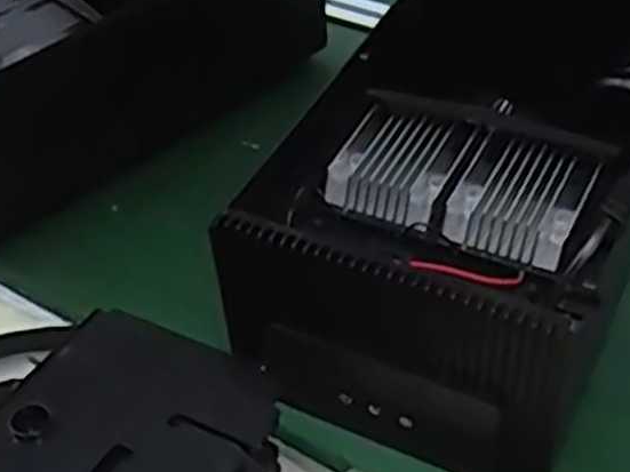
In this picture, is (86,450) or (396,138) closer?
(86,450)

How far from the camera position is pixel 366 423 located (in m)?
0.510

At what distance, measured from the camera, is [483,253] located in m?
0.499

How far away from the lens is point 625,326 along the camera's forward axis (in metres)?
0.661

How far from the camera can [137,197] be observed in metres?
0.713

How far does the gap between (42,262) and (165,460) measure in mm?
315

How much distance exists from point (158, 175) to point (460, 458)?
34.0cm

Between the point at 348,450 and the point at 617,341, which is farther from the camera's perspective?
the point at 617,341

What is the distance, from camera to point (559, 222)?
0.498 metres

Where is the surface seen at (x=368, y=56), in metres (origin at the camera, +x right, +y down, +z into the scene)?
(0.034, -0.113, 0.585)

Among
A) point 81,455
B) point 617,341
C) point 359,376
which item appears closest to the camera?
point 81,455

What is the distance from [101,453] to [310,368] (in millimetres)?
134

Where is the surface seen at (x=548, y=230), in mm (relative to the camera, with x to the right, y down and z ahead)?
(125, -3, 497)

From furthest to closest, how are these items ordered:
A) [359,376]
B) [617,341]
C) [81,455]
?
[617,341], [359,376], [81,455]

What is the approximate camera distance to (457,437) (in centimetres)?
49.8

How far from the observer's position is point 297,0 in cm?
74.8

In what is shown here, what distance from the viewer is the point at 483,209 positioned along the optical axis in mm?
511

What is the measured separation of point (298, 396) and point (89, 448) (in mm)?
132

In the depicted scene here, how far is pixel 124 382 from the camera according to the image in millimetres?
456

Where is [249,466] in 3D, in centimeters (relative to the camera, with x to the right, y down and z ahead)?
(-3.1, 10.8, 42.6)

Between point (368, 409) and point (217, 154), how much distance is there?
319 mm

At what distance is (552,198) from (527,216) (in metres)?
0.017

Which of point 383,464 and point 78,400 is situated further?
point 383,464
